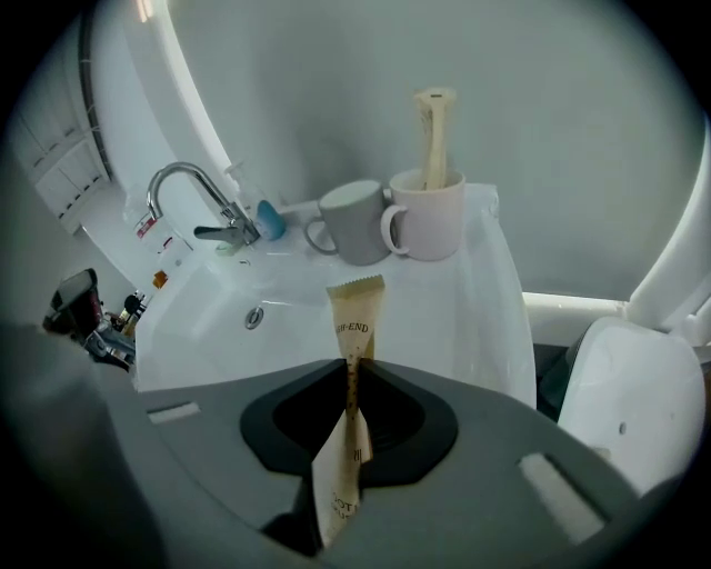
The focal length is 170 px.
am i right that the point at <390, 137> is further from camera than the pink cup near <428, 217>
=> yes
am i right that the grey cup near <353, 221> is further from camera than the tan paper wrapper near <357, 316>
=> yes
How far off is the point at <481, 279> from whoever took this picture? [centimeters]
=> 15.6
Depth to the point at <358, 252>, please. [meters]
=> 0.215
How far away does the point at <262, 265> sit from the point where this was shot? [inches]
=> 12.8
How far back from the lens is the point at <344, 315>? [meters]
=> 0.120
